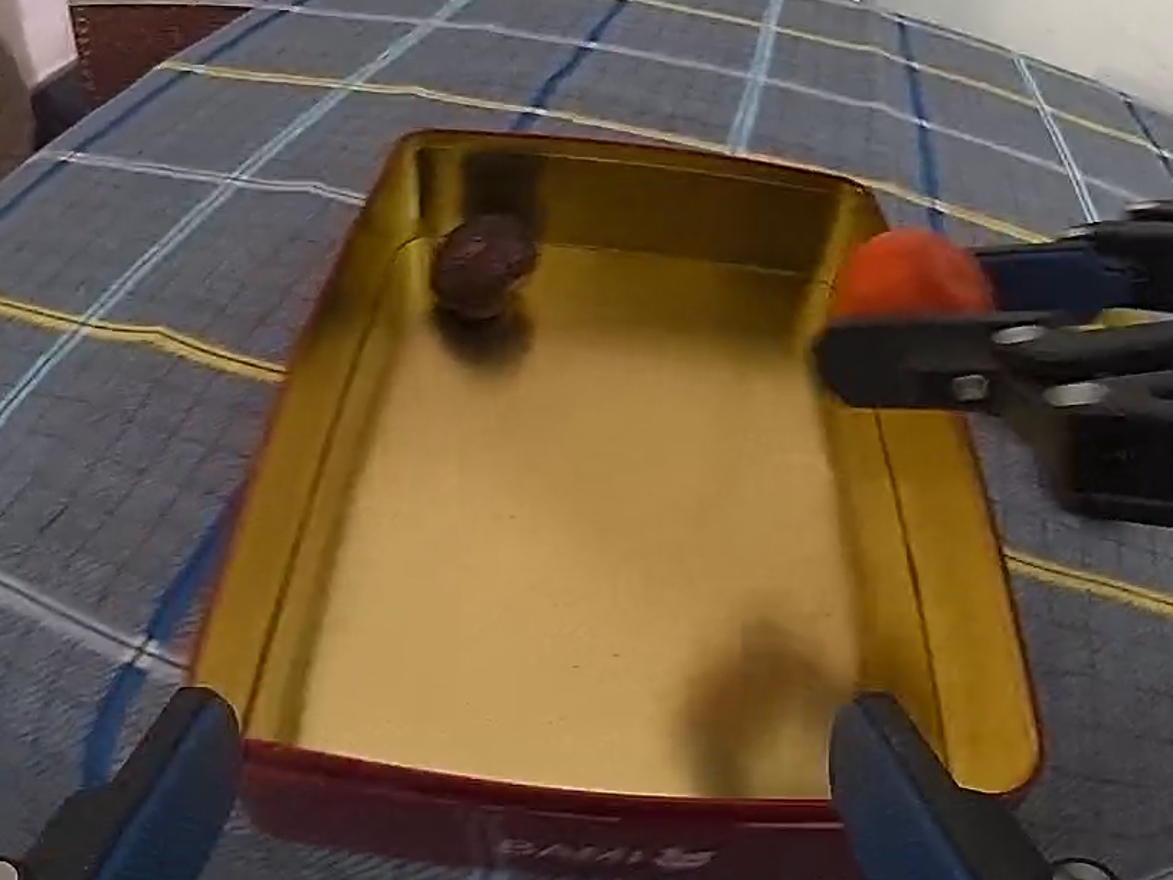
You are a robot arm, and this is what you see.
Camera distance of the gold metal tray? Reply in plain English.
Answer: Roughly 24.9 cm from the viewpoint.
